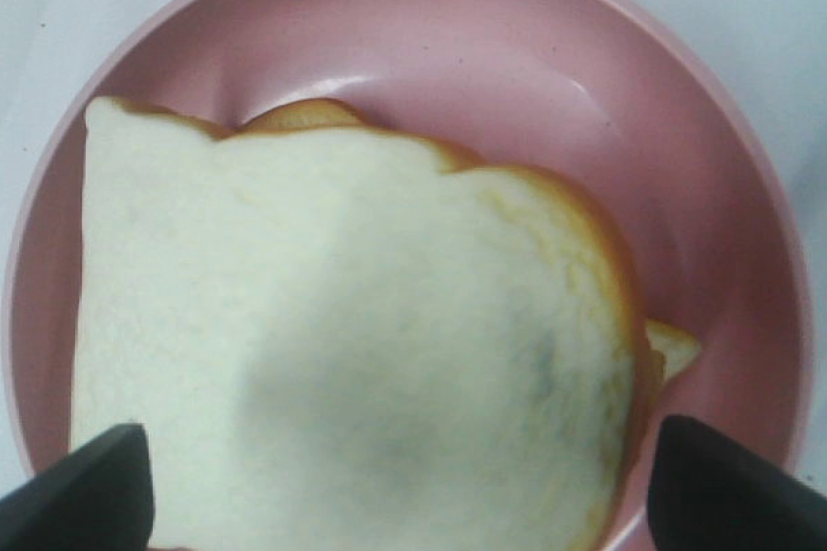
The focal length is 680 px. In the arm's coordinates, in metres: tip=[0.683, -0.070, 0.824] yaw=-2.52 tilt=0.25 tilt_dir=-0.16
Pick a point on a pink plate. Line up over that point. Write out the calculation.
Pink plate: at (568, 82)
Where the gripper would land: (413, 425)
Offset right in the picture ~ 0.031 m
Offset up in the picture ~ 0.074 m
Picture right, in the arm's axes = (cos(yaw), sin(yaw)) = (cos(-2.52), sin(-2.52)) = (-0.813, -0.582)
Picture up, in the arm's axes = (-sin(yaw), cos(yaw)) = (0.582, -0.813)
Move = offset right * picture right + offset up * picture up = 0.031 * (-0.813, -0.582) + 0.074 * (0.582, -0.813) = (0.018, -0.078) m
Goal = tip + move = (0.683, -0.070) + (0.018, -0.078) = (0.701, -0.148) m
Distance to move = sqrt(0.018**2 + (-0.078)**2) = 0.080 m
Already lined up (within 0.02 m)? 0.080 >= 0.02, so no
